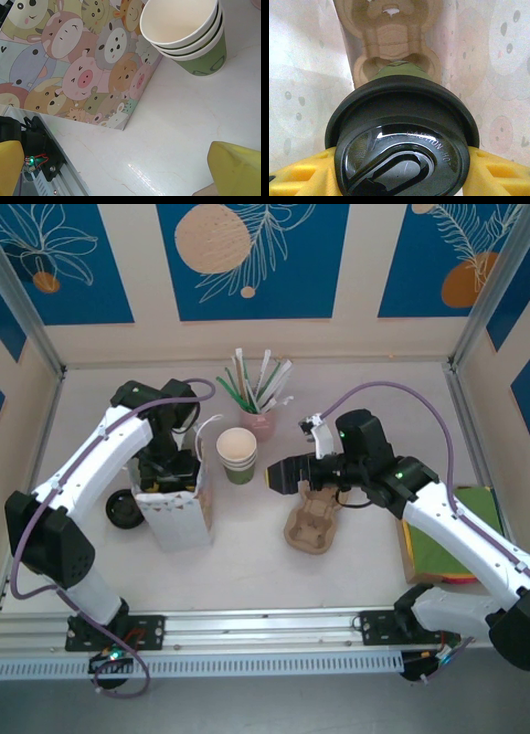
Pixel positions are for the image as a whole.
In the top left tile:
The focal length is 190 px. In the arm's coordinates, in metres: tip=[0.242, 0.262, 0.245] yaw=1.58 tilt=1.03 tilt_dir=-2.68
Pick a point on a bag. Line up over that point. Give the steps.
Bag: at (81, 59)
Going straight down, the gripper lands at: (211, 160)
Gap right in the image ≈ -0.093 m
Gap up in the image ≈ 0.114 m
Image right, in the arm's axes = (cos(yaw), sin(yaw)) = (cos(1.58), sin(1.58)) = (-0.009, 1.000)
Image up, in the arm's axes = (-sin(yaw), cos(yaw)) = (-1.000, -0.009)
Move = gap right × image right + gap up × image up = -0.093 × (-0.009, 1.000) + 0.114 × (-1.000, -0.009) = (-0.113, -0.094) m
New position = tip + move = (0.242, 0.262) + (-0.113, -0.094) = (0.129, 0.168) m
Length of the move = √((-0.113)² + (-0.094)²) = 0.147 m
Lined up before the move (within 0.02 m)? 0.147 ≥ 0.02, so no
